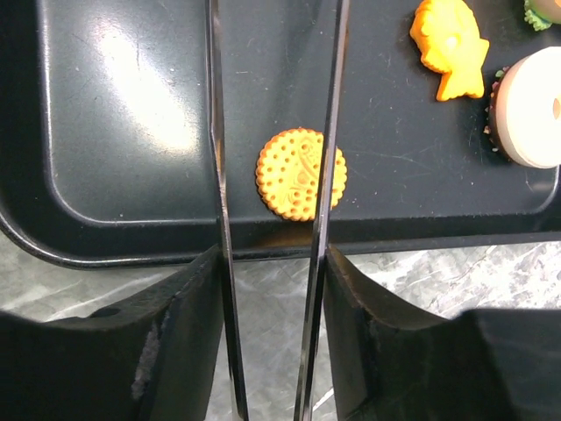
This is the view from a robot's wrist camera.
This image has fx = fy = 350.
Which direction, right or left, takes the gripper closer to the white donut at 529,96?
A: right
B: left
A
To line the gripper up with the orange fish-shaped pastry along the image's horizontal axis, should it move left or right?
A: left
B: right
B
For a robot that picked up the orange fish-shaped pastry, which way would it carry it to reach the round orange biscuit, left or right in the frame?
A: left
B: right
A
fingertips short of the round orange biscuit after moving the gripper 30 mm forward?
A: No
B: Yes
B
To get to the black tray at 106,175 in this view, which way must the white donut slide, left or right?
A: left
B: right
A
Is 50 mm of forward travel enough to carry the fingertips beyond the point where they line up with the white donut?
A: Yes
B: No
B
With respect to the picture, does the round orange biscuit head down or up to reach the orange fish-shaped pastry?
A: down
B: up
B
